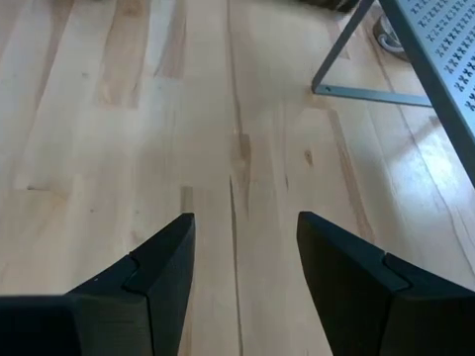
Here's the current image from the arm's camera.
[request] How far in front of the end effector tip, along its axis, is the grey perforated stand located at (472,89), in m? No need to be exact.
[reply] 0.12 m
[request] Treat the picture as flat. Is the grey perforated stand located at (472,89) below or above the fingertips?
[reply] above
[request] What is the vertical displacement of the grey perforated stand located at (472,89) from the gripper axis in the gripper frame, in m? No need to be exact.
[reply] up 0.04 m
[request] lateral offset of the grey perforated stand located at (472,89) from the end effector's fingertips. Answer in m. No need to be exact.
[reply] right 0.15 m
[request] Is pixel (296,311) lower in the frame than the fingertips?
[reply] yes
